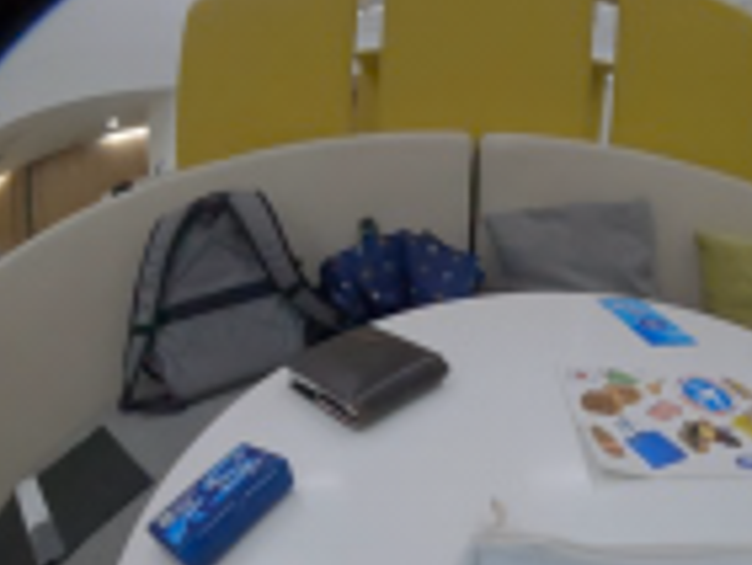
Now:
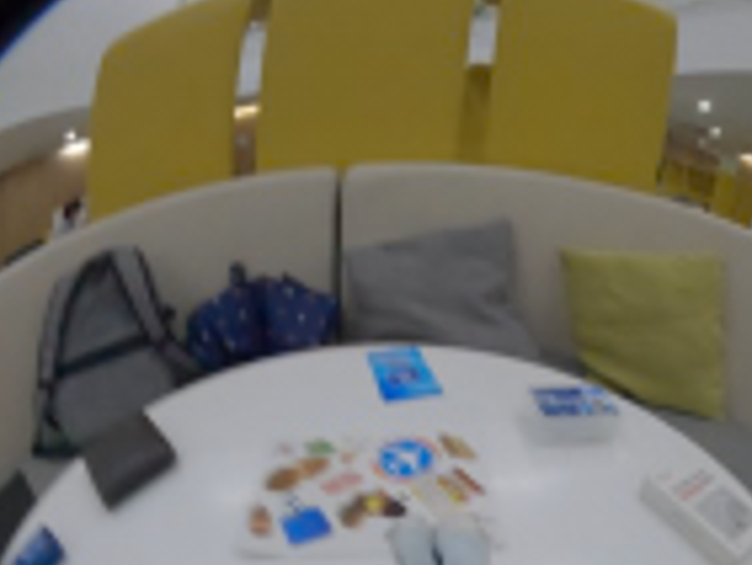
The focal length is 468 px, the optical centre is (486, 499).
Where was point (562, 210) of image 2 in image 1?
[695, 195]
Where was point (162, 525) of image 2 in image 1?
[463, 443]
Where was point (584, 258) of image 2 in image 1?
[719, 242]
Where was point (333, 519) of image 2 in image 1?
[679, 443]
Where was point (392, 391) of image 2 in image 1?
[651, 335]
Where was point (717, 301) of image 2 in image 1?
out of view
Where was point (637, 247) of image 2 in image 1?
out of view
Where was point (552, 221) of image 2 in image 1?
[685, 204]
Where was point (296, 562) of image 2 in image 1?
[666, 482]
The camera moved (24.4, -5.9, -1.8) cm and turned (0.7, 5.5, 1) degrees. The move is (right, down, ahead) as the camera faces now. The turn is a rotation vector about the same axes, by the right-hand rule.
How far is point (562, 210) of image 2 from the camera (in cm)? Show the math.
Match in image 1: (695, 195)
Lens distortion: too large to triangulate
Depth: about 99.6 cm
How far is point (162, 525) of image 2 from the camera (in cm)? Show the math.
Match in image 1: (463, 443)
Lens distortion: too large to triangulate
Depth: about 34.7 cm
